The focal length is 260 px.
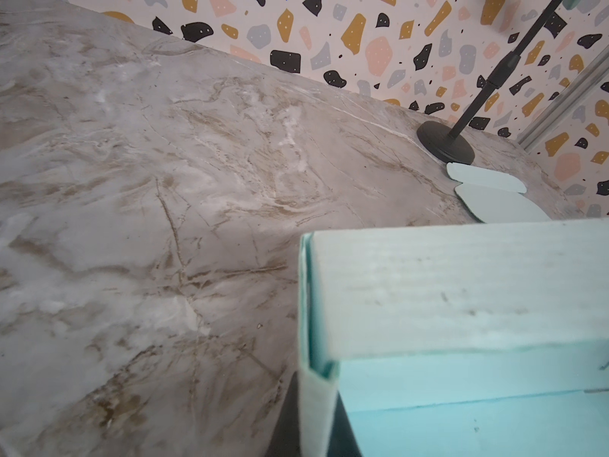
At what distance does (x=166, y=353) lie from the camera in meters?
0.160

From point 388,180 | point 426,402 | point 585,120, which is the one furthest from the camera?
point 585,120

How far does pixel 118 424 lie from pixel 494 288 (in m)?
0.182

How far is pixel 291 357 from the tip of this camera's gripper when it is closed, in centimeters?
9.4

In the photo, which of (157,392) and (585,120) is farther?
(585,120)

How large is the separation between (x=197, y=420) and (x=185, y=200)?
0.160 metres

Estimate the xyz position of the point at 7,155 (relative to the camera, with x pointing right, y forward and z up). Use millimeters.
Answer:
(-229, 208, 53)

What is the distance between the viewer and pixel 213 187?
0.826ft

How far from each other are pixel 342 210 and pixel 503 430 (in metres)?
0.211

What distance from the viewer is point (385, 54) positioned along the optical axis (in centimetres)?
49.8

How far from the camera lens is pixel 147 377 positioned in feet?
0.491

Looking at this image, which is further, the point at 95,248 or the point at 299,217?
the point at 299,217

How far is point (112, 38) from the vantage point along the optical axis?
349mm

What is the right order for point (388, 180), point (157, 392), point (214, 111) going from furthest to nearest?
point (388, 180) > point (214, 111) > point (157, 392)

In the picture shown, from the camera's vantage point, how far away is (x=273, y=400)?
0.161 m

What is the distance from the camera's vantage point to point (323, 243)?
0.225 ft

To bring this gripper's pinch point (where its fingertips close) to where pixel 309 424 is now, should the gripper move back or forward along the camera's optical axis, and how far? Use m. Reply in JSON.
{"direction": "back", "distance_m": 0.027}

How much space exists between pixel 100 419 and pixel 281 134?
30.3 centimetres

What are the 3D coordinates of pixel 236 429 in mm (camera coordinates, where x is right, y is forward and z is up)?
(-40, 147, -110)

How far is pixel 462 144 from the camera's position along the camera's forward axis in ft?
1.564

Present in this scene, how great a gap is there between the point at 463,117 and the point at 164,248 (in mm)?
497

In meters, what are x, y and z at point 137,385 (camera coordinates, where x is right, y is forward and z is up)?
(-0.095, 0.146, -0.084)

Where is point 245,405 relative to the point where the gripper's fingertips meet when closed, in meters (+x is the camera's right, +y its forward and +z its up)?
(-0.038, 0.063, -0.047)

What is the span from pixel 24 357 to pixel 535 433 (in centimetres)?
26.9

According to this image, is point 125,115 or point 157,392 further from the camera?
point 125,115

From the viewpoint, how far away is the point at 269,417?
0.155 m

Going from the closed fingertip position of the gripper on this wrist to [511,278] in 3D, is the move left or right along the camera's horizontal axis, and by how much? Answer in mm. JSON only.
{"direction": "right", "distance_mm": 49}
